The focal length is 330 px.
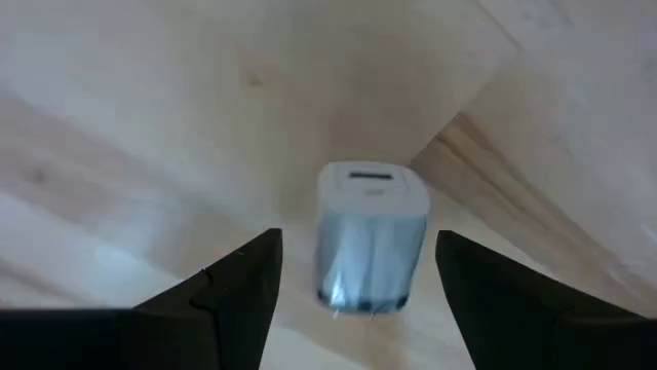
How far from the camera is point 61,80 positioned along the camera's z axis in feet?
0.315

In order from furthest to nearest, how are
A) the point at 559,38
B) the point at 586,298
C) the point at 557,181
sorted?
the point at 557,181
the point at 559,38
the point at 586,298

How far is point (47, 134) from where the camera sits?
0.105m

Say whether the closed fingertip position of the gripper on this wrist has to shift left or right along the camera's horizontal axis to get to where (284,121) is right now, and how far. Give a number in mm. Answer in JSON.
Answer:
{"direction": "left", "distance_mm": 24}

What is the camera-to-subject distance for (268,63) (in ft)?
0.298

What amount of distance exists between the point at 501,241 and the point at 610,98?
0.053 meters

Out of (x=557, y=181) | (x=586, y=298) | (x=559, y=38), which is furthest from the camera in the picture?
(x=557, y=181)

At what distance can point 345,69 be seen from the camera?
0.091 m

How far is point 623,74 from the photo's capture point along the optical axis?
8.8 centimetres

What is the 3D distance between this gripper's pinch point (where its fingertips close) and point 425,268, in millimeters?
32

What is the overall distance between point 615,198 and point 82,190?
0.178 meters

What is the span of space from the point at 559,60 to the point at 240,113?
0.088m

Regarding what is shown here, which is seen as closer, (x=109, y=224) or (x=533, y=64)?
(x=533, y=64)

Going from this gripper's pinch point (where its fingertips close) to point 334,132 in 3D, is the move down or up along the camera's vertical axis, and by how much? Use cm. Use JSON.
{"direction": "up", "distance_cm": 3.5}

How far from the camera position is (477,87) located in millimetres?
91

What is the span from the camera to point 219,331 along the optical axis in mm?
62

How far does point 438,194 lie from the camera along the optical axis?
10.9 centimetres

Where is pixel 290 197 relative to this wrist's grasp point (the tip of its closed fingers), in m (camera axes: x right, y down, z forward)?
(-0.024, -0.015, 0.003)

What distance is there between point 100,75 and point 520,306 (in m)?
0.121

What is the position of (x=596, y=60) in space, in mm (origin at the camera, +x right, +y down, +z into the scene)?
(70, -33, 86)

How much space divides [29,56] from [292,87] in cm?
7.5

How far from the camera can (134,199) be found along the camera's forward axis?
0.116 m

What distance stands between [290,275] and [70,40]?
10.1cm

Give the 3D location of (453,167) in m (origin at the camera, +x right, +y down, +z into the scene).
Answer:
(0.039, -0.006, 0.103)

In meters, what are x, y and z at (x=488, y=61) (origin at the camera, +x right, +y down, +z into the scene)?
(0.042, -0.033, 0.088)

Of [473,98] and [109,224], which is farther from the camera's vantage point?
[109,224]
